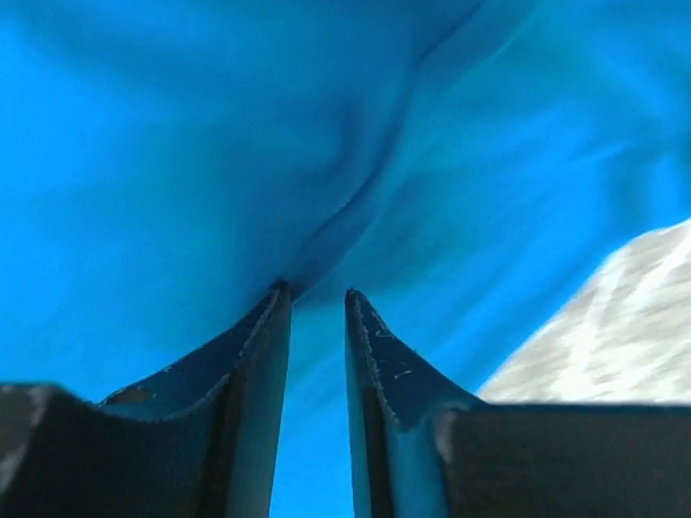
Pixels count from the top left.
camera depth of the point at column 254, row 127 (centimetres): 12.7
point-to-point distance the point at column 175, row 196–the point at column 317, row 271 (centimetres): 4.7
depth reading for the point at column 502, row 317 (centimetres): 19.6
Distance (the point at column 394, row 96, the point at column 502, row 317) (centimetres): 9.8
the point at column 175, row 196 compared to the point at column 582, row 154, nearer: point at column 175, row 196
